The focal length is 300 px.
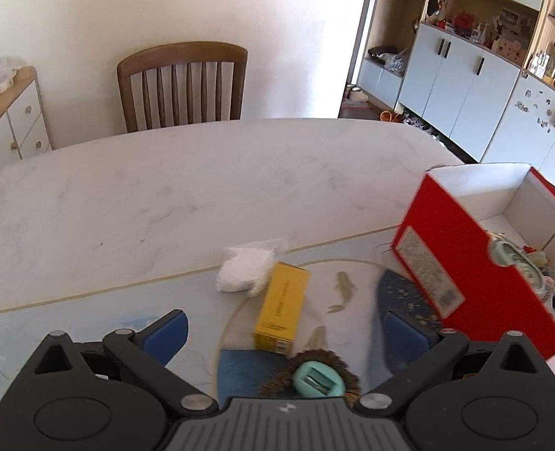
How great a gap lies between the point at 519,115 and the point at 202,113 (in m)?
1.893

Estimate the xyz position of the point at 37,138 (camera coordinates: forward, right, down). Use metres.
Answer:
(0.773, -0.822, -0.308)

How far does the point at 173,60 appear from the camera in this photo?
0.880 meters

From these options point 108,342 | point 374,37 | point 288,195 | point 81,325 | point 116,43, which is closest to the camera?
point 108,342

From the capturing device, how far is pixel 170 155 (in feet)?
1.382

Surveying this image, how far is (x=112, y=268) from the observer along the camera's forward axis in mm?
276

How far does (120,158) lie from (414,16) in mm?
3056

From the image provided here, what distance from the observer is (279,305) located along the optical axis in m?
0.236

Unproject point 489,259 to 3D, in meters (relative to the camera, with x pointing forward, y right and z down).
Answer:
(0.210, 0.178, 0.026)

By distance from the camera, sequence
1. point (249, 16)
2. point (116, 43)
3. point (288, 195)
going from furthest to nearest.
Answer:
point (249, 16), point (116, 43), point (288, 195)

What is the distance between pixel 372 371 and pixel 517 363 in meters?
0.186

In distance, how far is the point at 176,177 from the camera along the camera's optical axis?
38.5 centimetres

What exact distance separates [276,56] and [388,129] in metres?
0.740

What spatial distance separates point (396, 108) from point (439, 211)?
2648 mm

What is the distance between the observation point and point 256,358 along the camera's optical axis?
0.233 m

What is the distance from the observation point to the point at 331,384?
0.203 m

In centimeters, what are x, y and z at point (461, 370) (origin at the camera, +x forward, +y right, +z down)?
(7.9, 6.0, 4.7)

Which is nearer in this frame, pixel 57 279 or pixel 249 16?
pixel 57 279

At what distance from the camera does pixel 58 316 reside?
227 millimetres

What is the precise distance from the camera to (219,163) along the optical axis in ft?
1.373

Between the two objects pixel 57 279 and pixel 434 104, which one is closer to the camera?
pixel 57 279

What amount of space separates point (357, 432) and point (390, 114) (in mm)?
2816

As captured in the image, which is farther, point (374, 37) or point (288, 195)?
point (374, 37)
